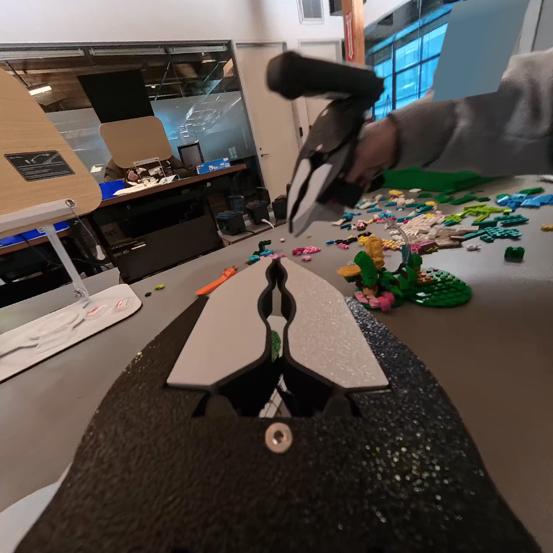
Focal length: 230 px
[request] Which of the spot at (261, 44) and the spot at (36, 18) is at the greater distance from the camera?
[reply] the spot at (261, 44)
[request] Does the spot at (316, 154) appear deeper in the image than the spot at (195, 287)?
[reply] no
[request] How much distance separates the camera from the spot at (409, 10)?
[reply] approximately 12.6 ft
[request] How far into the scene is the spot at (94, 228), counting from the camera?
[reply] approximately 5.1 ft
